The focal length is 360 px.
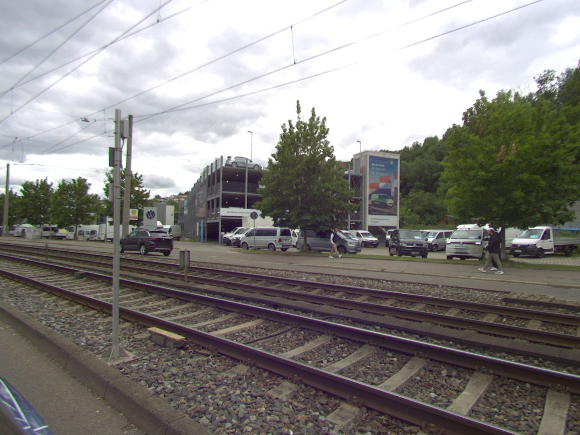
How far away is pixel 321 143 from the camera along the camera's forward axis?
2565 cm

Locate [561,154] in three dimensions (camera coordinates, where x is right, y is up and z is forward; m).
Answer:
(11.39, 2.54, 14.89)

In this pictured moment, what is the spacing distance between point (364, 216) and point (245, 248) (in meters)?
18.8

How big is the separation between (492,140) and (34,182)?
59889 mm

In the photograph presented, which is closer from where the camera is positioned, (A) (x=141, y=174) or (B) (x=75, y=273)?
(B) (x=75, y=273)

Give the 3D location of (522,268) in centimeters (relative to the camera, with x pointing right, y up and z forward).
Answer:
(1004, -211, 1538)

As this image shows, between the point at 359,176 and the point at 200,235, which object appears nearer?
the point at 359,176

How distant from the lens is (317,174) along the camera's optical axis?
2375 cm

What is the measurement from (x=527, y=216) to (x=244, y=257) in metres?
15.8

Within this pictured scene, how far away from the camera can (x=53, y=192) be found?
54.2m

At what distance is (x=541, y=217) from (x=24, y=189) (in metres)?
62.3

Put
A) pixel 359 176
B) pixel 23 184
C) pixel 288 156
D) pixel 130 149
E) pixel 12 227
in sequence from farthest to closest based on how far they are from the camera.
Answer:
pixel 12 227 > pixel 23 184 > pixel 359 176 > pixel 130 149 > pixel 288 156

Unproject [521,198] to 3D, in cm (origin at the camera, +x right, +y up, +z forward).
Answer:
(971, 78, 1497)

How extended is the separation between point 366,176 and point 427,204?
18.9 meters

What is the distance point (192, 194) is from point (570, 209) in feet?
161

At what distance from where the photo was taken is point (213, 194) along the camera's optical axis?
143 feet

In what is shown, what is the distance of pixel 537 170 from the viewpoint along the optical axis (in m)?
17.4

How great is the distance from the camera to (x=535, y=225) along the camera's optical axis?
15.3 metres

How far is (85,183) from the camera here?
150ft

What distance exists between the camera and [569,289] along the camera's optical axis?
10.6 metres

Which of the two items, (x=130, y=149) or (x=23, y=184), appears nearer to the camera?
(x=130, y=149)

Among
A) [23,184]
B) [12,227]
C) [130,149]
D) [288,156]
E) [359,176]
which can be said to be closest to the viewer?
[288,156]

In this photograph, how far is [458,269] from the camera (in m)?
15.5
